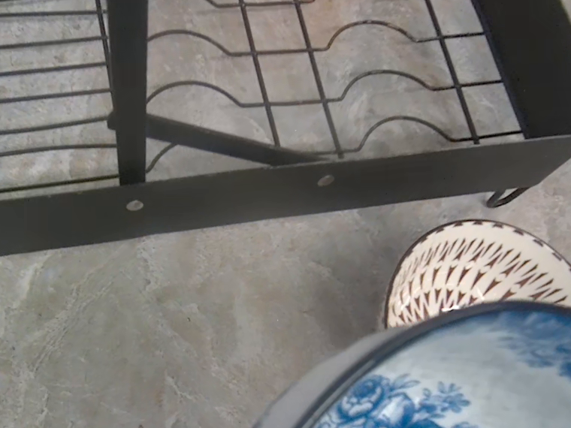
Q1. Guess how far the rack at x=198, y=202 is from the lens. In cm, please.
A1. 24.7 centimetres.

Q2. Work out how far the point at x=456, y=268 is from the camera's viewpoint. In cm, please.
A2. 29.7 centimetres.

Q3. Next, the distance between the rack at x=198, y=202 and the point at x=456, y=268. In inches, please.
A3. 5.8 inches.

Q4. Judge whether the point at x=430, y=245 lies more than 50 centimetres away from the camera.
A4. Nope.

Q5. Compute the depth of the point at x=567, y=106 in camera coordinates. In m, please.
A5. 0.327 metres.

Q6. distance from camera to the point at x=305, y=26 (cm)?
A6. 37.5 centimetres.

